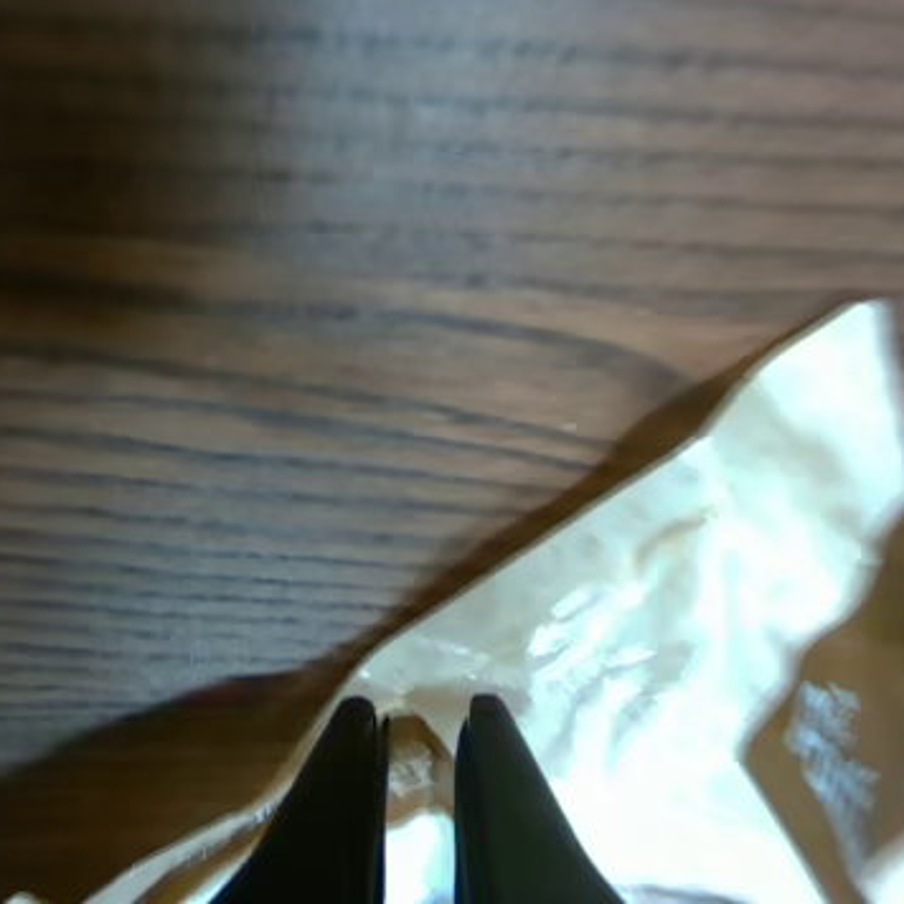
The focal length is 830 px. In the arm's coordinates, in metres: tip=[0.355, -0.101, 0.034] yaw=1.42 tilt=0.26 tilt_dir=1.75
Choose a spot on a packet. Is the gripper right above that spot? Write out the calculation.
Packet: pixel (714, 641)
Where the gripper would land: (345, 561)
Error right in the image ≈ 0.062 m
Error up in the image ≈ -0.016 m
Image right, in the arm's axes = (cos(yaw), sin(yaw)) = (cos(1.42), sin(1.42)) = (0.150, 0.989)
Image up, in the arm's axes = (-sin(yaw), cos(yaw)) = (-0.989, 0.150)
Move = error right · image right + error up · image up = 0.062 · (0.150, 0.989) + (-0.016) · (-0.989, 0.150) = (0.025, 0.059) m
New position = tip + move = (0.355, -0.101) + (0.025, 0.059) = (0.380, -0.042) m
Distance to move = √(0.025² + 0.059²) = 0.064 m
Lined up (within 0.02 m)? 0.064 ≥ 0.02, so no
